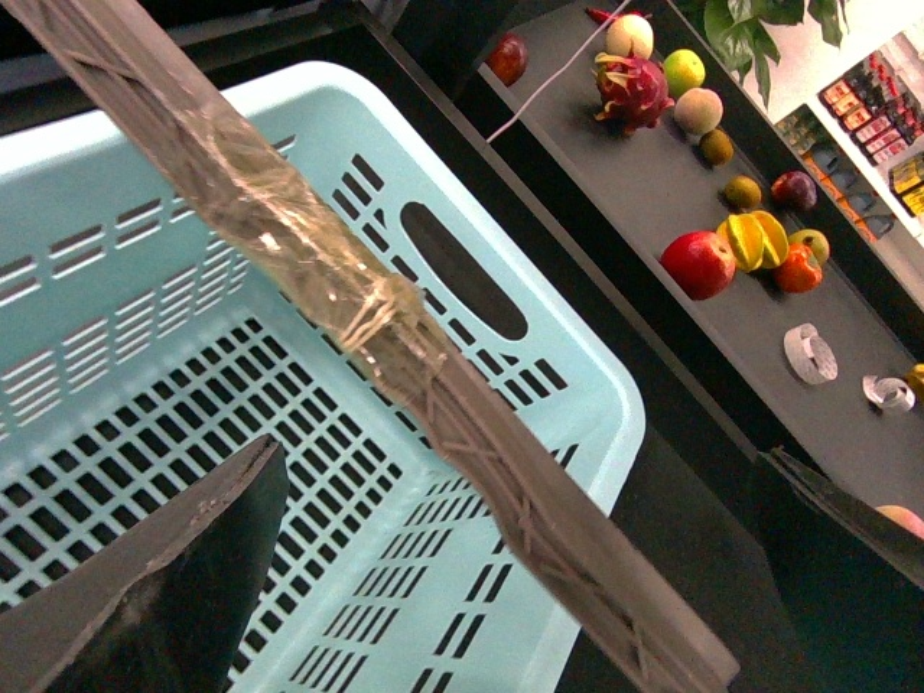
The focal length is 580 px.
Compared with the jaws, is the basket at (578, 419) on the left or the right?
[A] left
[B] right
B
What is the two-direction offset between the gripper axis and the handle?
[A] 1.2 inches left and 0.7 inches up
[B] 1.2 inches right and 0.7 inches up
A
What is the projected distance from the fingertips to the basket along the approach direction?
[A] 8.6 inches
[B] 5.5 inches
[C] 13.5 inches
A
From this vantage point, how far off is the handle?
[A] 9.9 inches
[B] 4.5 inches
[C] 2.1 inches
[D] 1.0 inches
B
